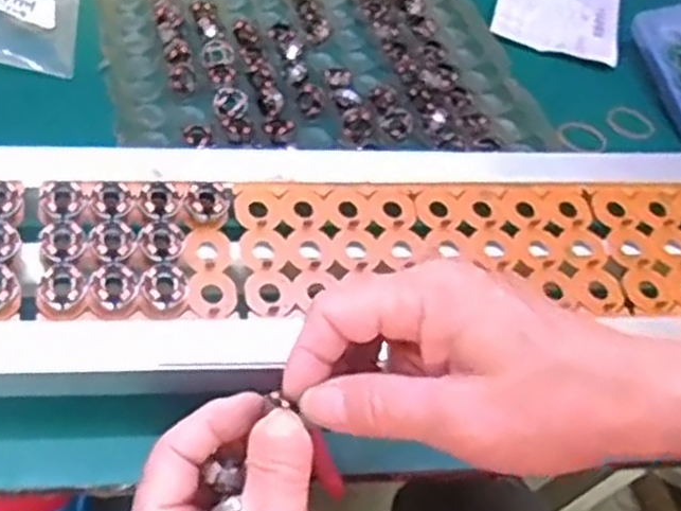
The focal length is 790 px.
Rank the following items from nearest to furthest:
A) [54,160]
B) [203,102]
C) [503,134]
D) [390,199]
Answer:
[54,160] < [390,199] < [203,102] < [503,134]

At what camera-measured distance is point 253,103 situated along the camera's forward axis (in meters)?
0.568

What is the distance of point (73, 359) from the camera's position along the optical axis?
0.365 m

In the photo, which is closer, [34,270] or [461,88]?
[34,270]

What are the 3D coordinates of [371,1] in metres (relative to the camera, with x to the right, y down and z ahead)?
(0.022, -0.212, 0.680)

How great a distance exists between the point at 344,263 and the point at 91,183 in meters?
0.142

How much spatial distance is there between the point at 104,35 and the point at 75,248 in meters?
0.270

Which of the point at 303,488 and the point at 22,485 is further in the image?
the point at 22,485

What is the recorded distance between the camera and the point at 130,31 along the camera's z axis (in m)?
0.591

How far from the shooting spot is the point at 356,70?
2.061 feet

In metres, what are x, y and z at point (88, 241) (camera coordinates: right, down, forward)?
(-0.127, -0.007, 0.381)

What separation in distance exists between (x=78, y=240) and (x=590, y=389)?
233mm

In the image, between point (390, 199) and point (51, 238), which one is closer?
point (51, 238)

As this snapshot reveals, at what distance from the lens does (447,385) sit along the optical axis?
29.7 centimetres

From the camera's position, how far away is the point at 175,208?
408 millimetres

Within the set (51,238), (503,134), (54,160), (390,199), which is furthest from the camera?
(503,134)

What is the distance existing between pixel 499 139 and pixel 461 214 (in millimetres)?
159

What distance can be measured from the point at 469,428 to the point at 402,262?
16.3cm

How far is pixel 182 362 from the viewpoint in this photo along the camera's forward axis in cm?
38.0

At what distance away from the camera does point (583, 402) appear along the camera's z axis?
29.3 cm

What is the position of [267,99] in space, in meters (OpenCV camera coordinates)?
(-0.054, -0.113, 0.572)

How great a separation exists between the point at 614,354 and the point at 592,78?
1.460 feet

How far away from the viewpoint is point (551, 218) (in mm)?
489
